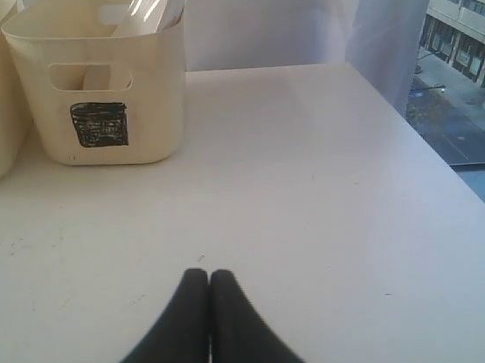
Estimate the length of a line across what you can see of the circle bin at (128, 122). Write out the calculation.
Actual size ~ 15.9 cm
Edge pixels: (21, 78), (183, 78)
Size in pixels = 183 - 21 = 162 px
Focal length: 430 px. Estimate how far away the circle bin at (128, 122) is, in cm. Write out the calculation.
Distance = focal length * actual size / size in pixels = 430 * 15.9 / 162 = 42.2 cm
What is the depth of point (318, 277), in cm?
34.3
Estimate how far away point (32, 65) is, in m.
0.398
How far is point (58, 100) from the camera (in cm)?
42.1
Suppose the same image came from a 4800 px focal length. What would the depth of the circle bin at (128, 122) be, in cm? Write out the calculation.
Distance = focal length * actual size / size in pixels = 4800 * 15.9 / 162 = 471.1 cm
